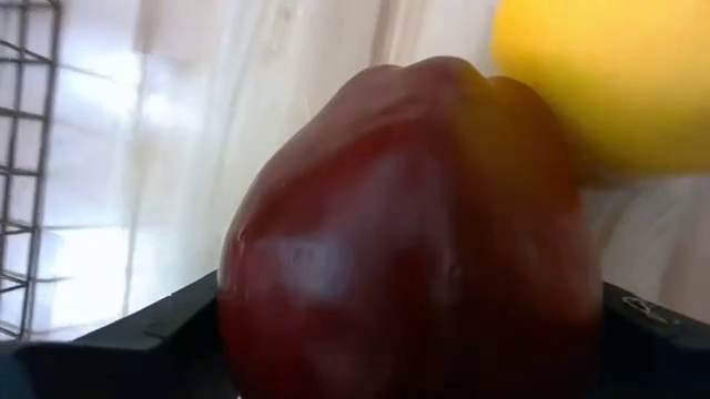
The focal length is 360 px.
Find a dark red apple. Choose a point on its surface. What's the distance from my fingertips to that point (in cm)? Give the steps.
Where the fingertips would meet: at (391, 266), depth: about 11.0 cm
Dark red apple: at (411, 232), depth: about 5.6 cm
Ahead = object depth - fingertip depth = 5.6 - 11.0 = -5.4 cm
Right of the fingertips: about -0.2 cm
Down from the fingertips: about -1.5 cm
Total distance = sqrt(ahead^2 + right^2 + down^2) = sqrt((-5.4)^2 + (-0.2)^2 + (-1.5)^2) = 5.6 cm
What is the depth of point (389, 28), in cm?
12.9
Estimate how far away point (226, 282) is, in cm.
7.0
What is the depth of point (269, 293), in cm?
6.2
